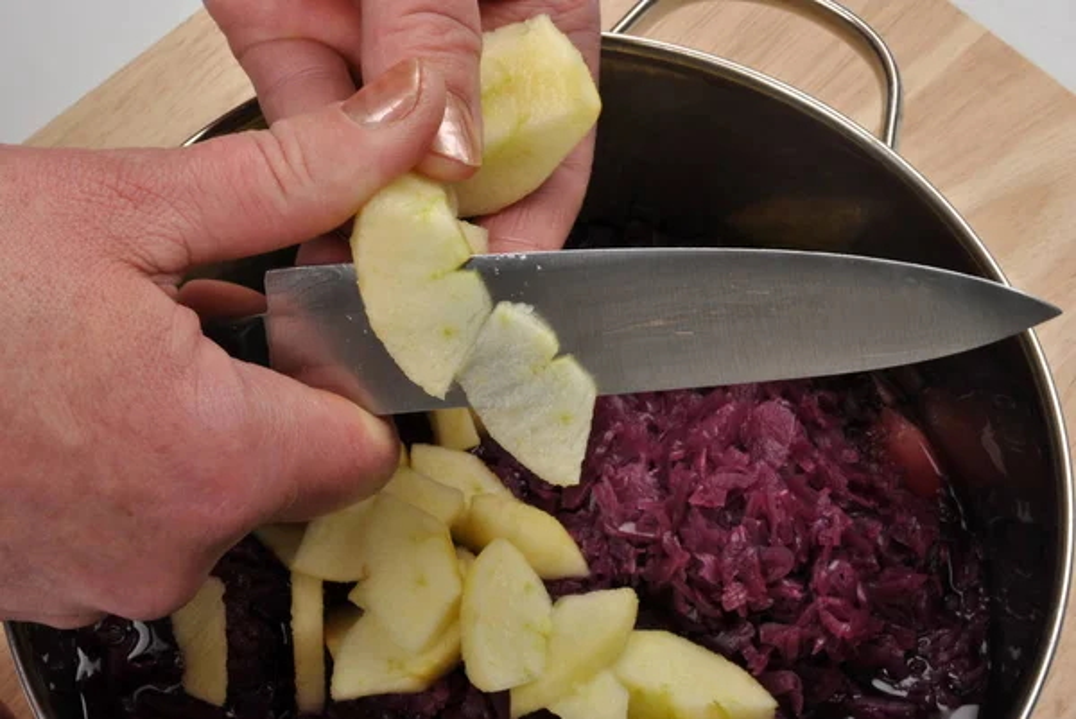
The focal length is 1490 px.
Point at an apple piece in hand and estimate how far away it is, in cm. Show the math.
Pixel: (418, 280)
Edges: (397, 180), (443, 397)
Apparent size = √((443 - 397)² + (397 - 180)²) = 222 px
True size ≈ 4.7 cm
Depth = focal length · true size / apparent size = 1490 · 4.7 / 222 = 31.5 cm
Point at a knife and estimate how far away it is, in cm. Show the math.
Pixel: (659, 321)
Edges: (207, 329), (1053, 307)
Apparent size = √((1053 - 207)² + (329 - 307)²) = 846 px
True size ≈ 19.3 cm
Depth = focal length · true size / apparent size = 1490 · 19.3 / 846 = 34.0 cm
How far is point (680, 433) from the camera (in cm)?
42.6
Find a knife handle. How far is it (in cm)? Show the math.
Pixel: (241, 337)
Edges: (203, 321), (268, 350)
Apparent size = √((268 - 203)² + (350 - 321)²) = 71 px
True size ≈ 1.7 cm
Depth = focal length · true size / apparent size = 1490 · 1.7 / 71 = 35.7 cm
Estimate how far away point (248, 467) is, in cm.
31.1
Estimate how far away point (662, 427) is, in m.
0.430
